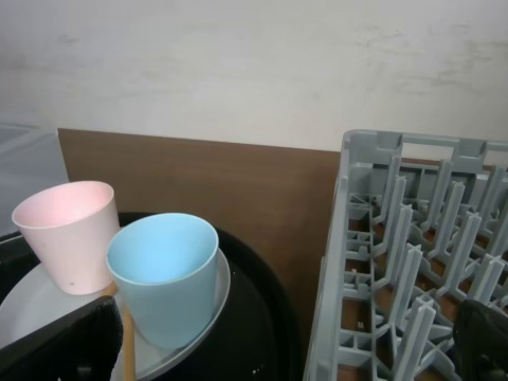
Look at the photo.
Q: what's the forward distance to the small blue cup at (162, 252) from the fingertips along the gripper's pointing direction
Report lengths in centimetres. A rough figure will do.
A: Approx. 16 cm.
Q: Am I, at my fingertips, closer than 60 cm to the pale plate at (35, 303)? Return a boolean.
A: True
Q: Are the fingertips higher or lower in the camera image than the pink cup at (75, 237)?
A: Lower.
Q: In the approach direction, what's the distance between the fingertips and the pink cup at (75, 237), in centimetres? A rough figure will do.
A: Approx. 16 cm.
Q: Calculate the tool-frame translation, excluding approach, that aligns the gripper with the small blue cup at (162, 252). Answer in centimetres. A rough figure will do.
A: 10 cm left and 9 cm down.
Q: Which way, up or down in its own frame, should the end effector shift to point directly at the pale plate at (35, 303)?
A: Down.
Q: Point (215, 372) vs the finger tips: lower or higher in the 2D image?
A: Lower.
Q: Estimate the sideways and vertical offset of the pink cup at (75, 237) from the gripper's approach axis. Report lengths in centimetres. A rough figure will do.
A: 17 cm left and 8 cm down.
